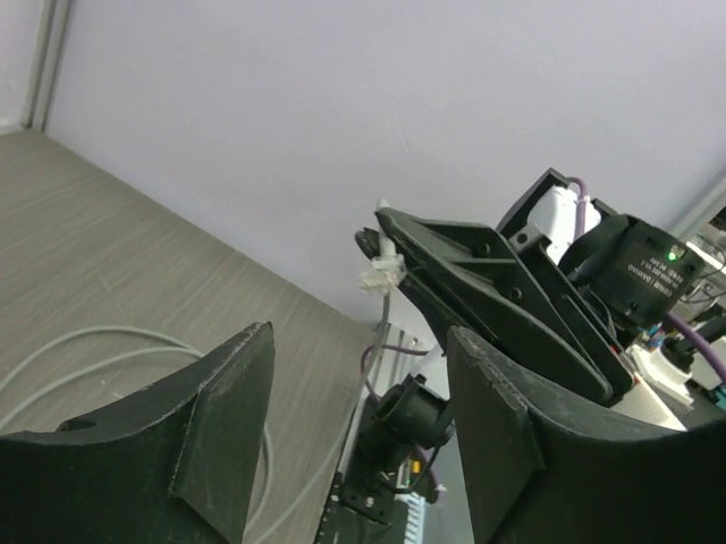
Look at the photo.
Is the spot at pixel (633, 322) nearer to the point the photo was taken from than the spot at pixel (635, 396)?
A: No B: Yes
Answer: A
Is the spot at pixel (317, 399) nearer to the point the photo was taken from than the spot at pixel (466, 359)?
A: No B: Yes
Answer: A
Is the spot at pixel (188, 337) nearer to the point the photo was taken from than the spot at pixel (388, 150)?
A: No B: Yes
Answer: B
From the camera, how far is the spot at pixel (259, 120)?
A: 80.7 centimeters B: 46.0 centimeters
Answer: A
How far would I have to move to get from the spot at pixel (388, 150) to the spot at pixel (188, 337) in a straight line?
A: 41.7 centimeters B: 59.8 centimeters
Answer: A
